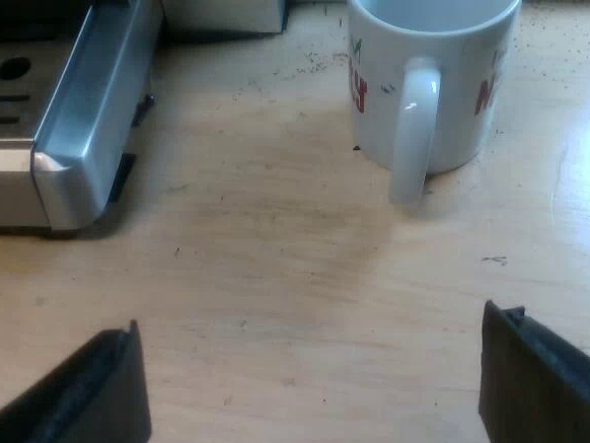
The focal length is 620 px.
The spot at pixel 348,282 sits 12.2 inches from the camera.
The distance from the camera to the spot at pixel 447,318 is 11.5 inches.
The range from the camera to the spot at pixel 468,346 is 11.2 inches.
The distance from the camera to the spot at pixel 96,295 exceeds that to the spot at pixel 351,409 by 1.9 inches.
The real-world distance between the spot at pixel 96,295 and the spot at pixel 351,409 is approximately 5.6 inches.
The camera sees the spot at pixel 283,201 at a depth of 13.6 inches.
